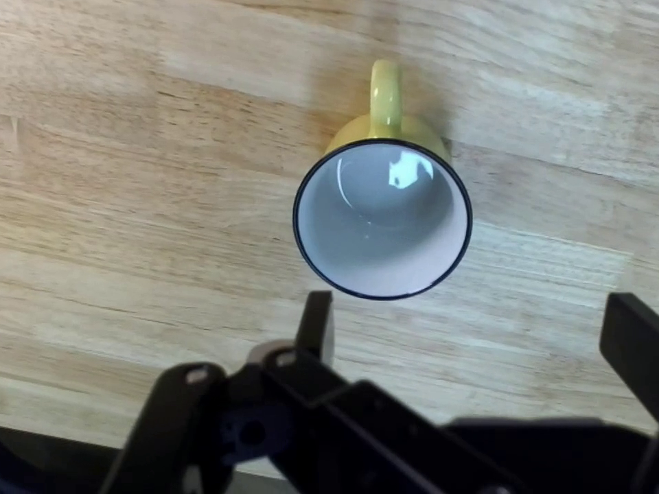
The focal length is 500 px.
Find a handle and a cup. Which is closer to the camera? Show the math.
Handle: pixel (384, 71), depth ≈ 25.5 cm
Cup: pixel (382, 213), depth ≈ 34.7 cm
Depths: 25.5 < 34.7
Answer: handle
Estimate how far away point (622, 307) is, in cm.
14.7
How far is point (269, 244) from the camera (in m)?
0.377
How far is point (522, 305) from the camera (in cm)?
39.1
